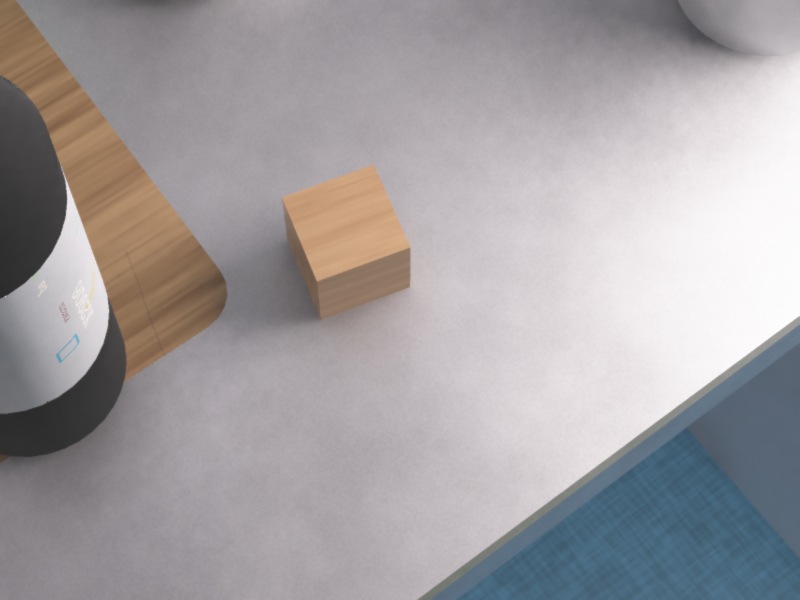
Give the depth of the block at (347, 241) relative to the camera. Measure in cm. 58.0
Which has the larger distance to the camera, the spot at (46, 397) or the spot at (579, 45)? spot at (579, 45)
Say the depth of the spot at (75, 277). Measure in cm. 51.0
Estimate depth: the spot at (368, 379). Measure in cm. 59.5
